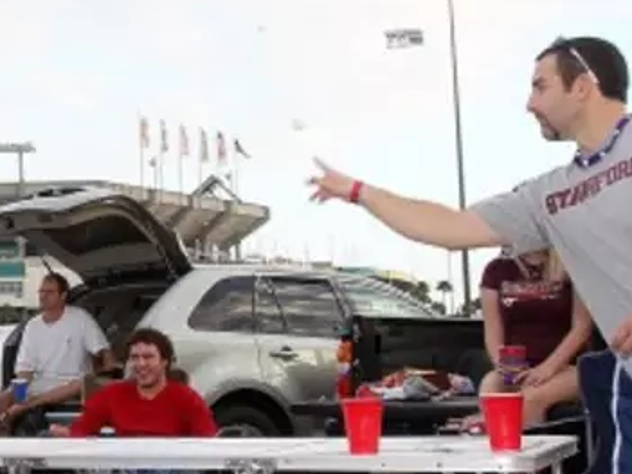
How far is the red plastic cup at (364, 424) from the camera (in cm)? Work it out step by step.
Edge pixels: (362, 395), (362, 455)
Physical size ≈ 16.2 cm
Size in the image = 455 - 395 = 60 px
Focal length ≈ 1260 px
Distance = focal length * physical size / size in the image = 1260 * 16.2 / 60 = 340.2 cm
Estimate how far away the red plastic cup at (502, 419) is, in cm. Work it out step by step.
Edge pixels: (502, 392), (502, 453)
Physical size ≈ 15.5 cm
Size in the image = 453 - 392 = 61 px
Distance = focal length * physical size / size in the image = 1260 * 15.5 / 61 = 320.2 cm
